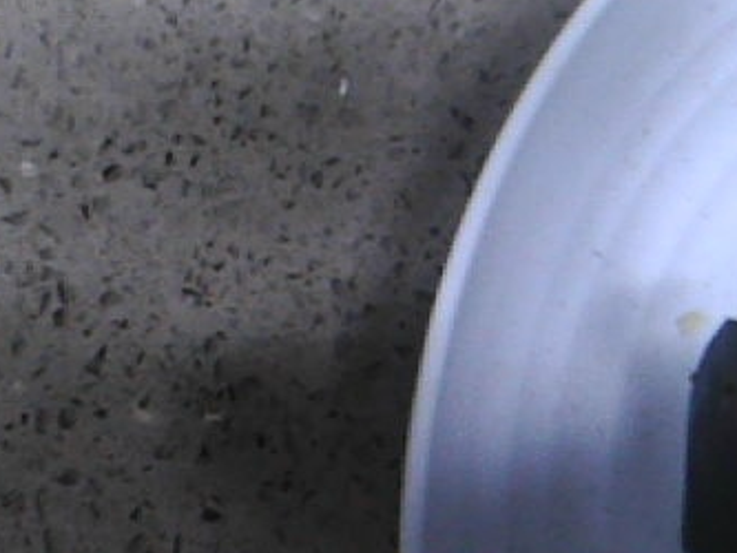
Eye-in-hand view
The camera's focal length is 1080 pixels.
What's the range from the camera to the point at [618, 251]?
14.8 centimetres, roughly.
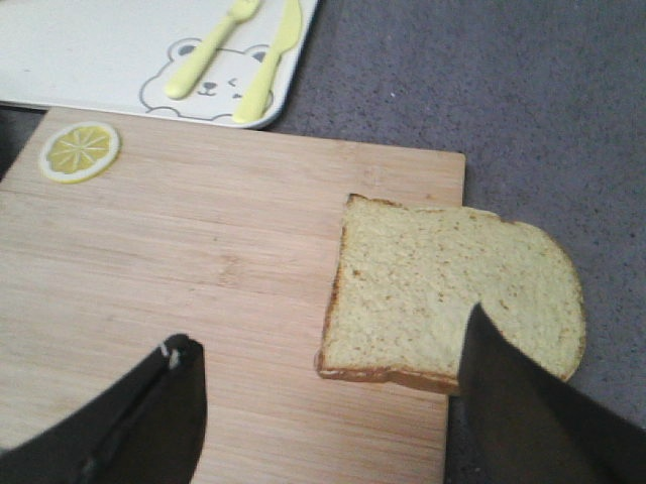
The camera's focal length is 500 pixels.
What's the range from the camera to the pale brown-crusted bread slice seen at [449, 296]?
28.7 centimetres, roughly.
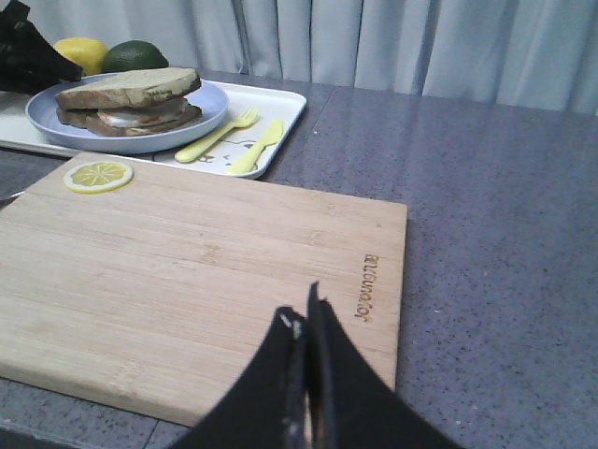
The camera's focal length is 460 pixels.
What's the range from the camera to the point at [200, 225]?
37.5 centimetres, roughly.
